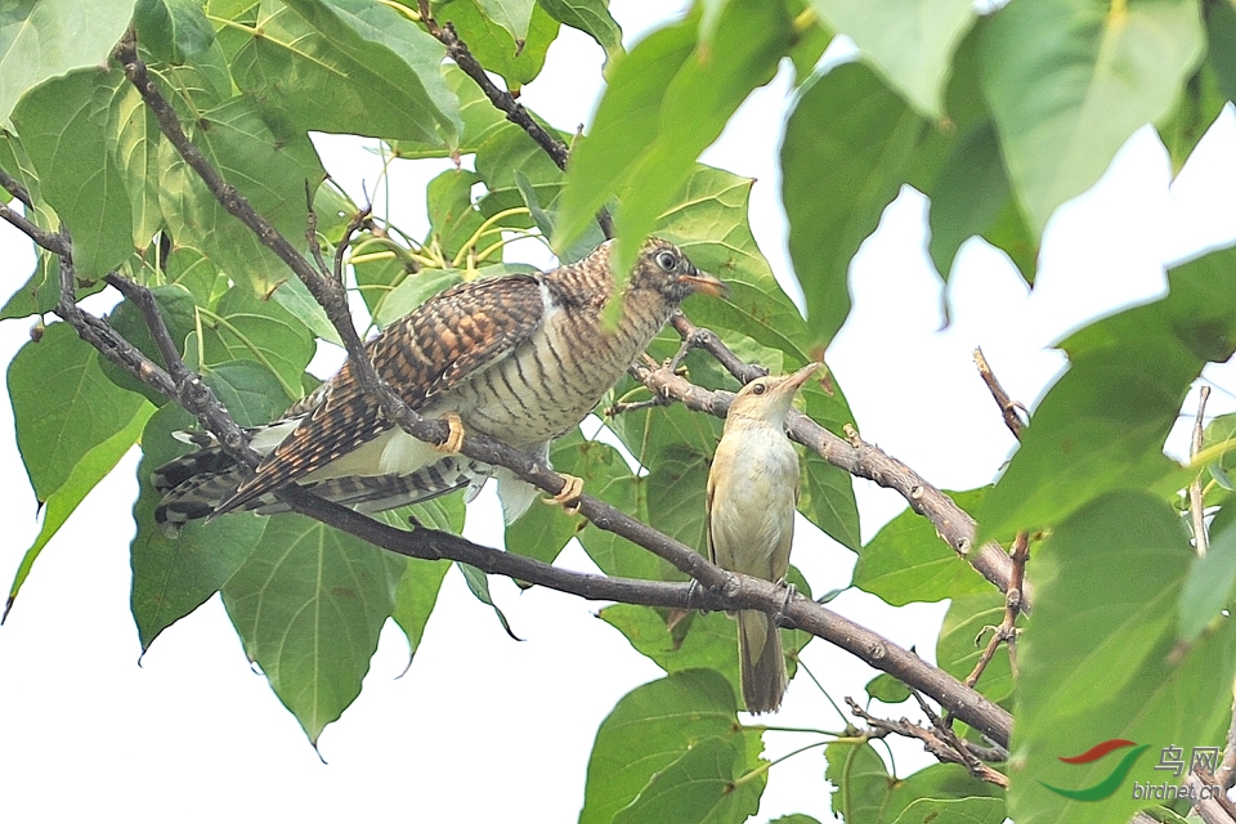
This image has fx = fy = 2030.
(1) Tell me the distance from the viewpoint to the thin twig near (1196, 484).
A) 0.128 m
B) 0.247 m
C) 0.476 m
D) 0.920 m
Solution: D
